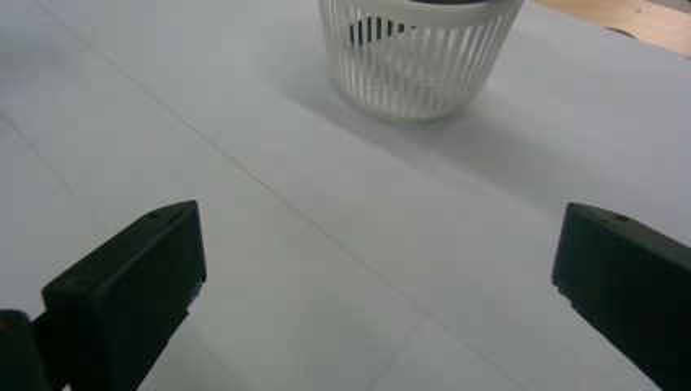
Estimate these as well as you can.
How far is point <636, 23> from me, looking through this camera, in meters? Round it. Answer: 0.34
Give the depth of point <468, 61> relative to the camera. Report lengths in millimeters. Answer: 215
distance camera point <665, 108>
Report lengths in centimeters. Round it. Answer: 26
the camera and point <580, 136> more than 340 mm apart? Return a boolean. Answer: false
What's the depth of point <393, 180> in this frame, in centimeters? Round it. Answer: 24
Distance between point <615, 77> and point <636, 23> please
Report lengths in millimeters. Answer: 112
